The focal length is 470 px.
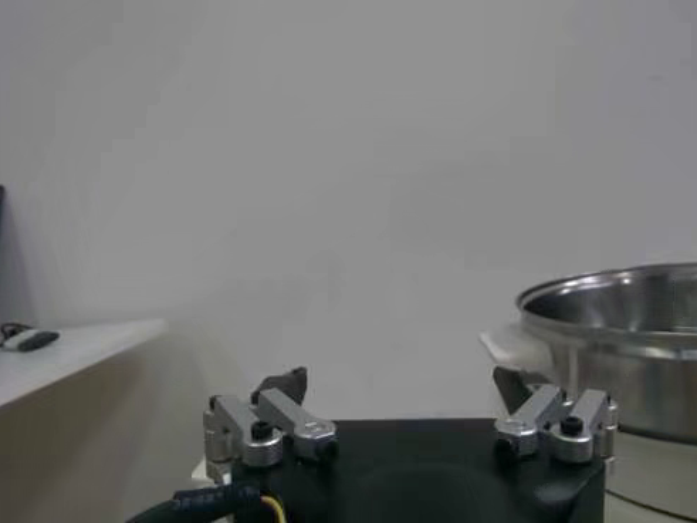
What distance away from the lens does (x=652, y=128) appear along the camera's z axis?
2.078 feet

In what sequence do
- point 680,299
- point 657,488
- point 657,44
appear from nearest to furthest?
point 657,488
point 680,299
point 657,44

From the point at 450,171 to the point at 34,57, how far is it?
2.169 ft

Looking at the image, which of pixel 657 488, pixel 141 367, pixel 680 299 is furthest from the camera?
pixel 141 367

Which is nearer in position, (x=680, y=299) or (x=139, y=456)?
(x=680, y=299)

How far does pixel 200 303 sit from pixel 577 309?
1.775 ft

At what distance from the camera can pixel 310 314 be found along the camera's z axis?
723mm

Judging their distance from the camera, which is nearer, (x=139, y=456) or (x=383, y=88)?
(x=383, y=88)

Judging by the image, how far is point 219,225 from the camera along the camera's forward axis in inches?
28.69

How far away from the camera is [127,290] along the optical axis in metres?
0.757

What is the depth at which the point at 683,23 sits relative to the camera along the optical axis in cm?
61.5

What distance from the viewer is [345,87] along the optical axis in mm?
686

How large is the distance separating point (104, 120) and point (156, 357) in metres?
0.377

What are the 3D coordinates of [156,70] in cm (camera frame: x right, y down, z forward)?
(-28.8, -28.8, 72.2)

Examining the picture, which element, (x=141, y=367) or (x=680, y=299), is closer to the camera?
(x=680, y=299)

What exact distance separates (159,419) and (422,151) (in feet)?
1.953

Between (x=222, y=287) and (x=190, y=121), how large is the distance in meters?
0.256

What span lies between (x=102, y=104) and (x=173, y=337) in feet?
1.230

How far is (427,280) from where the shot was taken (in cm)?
69.5

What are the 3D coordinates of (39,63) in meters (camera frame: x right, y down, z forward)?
(-0.475, -0.304, 0.746)

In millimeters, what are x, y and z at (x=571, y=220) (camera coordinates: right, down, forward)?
(325, -59, 660)

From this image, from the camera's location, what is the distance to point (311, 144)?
0.700 m

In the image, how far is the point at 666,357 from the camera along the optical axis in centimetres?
28.2
